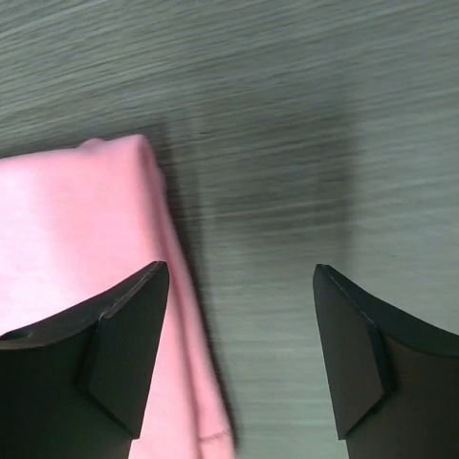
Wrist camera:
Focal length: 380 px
The gap between the jaw tips and the pink cloth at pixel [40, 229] is about 9.5 cm.
